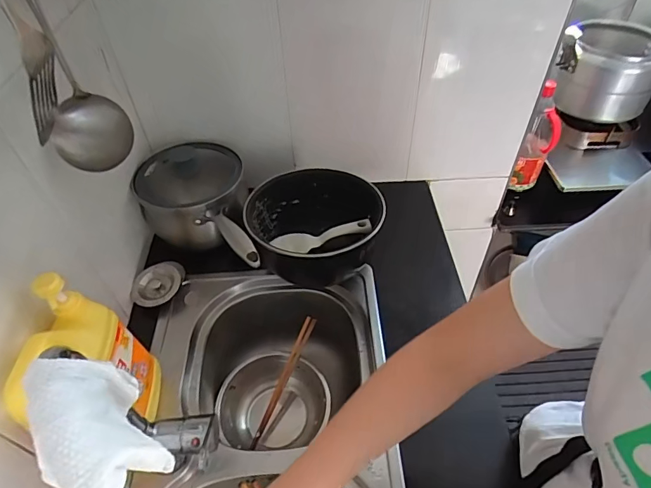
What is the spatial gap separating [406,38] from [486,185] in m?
0.375

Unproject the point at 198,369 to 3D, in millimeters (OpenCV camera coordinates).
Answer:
(-196, 194, 672)

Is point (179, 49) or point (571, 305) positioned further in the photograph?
point (179, 49)

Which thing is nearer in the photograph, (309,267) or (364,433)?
(364,433)

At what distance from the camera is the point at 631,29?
106.3 cm

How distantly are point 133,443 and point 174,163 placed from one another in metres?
0.554

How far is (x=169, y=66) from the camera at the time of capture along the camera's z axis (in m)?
0.802

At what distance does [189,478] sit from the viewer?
1.939ft

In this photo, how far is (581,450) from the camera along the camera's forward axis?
41.6 cm

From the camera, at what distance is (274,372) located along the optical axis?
809mm

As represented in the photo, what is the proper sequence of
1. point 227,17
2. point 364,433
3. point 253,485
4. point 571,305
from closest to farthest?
point 571,305 < point 364,433 < point 253,485 < point 227,17

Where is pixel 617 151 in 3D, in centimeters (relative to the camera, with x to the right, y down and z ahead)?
(76.3, -24.2, 108.1)

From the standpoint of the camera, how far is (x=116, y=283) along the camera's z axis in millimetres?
724

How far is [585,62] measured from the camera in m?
0.971

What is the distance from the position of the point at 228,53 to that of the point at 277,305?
0.487 metres

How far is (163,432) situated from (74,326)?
0.536 ft

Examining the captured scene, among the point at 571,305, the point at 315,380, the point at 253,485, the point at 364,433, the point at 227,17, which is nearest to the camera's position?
the point at 571,305

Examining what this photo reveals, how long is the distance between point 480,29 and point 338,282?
1.976 ft

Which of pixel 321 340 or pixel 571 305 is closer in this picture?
pixel 571 305

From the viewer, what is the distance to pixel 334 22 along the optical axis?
2.601 ft

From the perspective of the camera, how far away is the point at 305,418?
78.7 cm

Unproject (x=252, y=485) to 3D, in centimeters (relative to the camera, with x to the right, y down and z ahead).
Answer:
(-9.8, 32.8, 58.6)

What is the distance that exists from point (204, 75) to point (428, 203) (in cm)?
55.7
